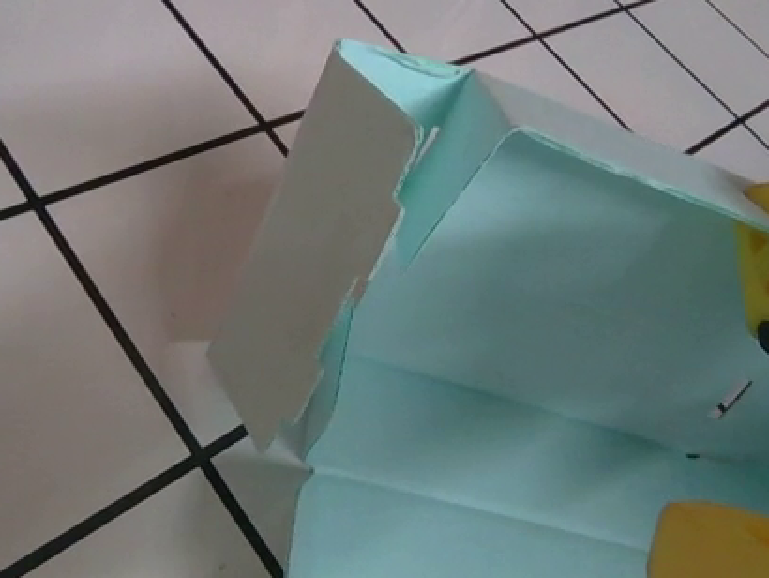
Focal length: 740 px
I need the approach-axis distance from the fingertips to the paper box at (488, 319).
Approx. 13.3 centimeters.

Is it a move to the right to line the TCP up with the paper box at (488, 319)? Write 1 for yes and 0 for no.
1

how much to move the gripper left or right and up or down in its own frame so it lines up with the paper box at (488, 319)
Right by 6.0 centimeters and down by 4.6 centimeters.

